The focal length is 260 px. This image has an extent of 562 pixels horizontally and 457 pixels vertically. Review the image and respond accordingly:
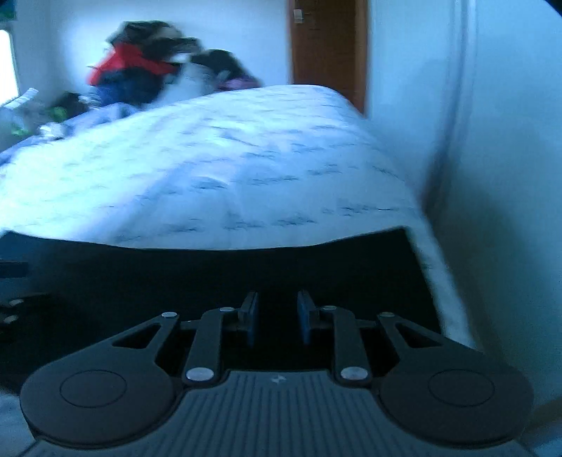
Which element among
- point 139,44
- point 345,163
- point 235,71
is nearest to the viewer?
point 345,163

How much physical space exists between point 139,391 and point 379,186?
1.027ft

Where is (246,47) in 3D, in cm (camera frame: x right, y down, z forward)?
(-32.9, -177.4, 195.6)

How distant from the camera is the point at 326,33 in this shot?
69.58 inches

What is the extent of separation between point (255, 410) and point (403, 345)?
0.05 metres

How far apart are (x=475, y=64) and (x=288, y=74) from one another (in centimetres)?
206.7

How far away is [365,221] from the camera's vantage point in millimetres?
258

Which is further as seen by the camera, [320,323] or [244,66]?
[244,66]

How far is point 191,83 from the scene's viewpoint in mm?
1802

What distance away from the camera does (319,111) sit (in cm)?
54.7

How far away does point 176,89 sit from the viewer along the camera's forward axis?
173.5cm

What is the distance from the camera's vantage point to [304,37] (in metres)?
1.81

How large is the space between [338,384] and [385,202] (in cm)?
25.8

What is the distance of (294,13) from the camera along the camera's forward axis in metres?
1.67

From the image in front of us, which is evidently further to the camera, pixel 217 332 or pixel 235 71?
pixel 235 71

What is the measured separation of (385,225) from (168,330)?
8.95 inches

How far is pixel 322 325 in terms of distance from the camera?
92 millimetres

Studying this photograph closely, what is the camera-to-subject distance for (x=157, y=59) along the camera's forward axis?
157.7 centimetres

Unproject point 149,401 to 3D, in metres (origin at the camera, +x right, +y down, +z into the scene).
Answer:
(-0.028, 0.035, 0.044)

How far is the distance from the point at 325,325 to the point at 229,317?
35 millimetres

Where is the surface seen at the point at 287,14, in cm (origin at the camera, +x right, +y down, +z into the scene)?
(5.5, -200.1, 172.4)

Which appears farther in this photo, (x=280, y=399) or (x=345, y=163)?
(x=345, y=163)

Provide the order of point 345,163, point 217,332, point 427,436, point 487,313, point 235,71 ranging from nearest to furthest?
1. point 427,436
2. point 217,332
3. point 345,163
4. point 487,313
5. point 235,71
